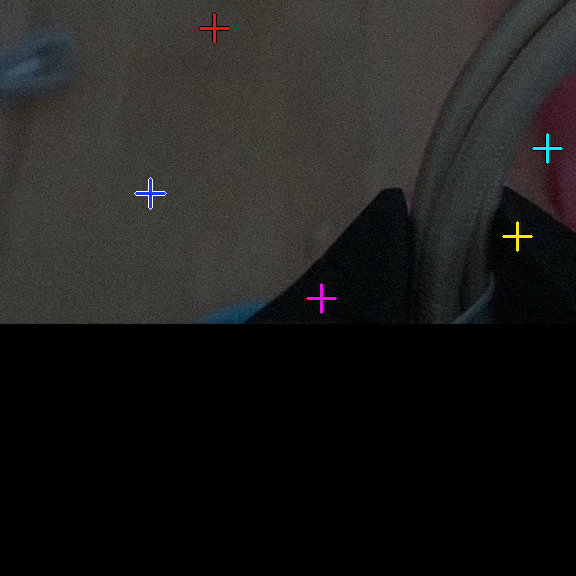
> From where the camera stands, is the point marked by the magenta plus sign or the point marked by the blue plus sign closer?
The point marked by the magenta plus sign, it seems.
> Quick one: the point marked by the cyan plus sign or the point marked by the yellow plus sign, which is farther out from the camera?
Probably the point marked by the cyan plus sign.
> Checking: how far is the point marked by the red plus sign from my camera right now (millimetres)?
Roughly 368 mm.
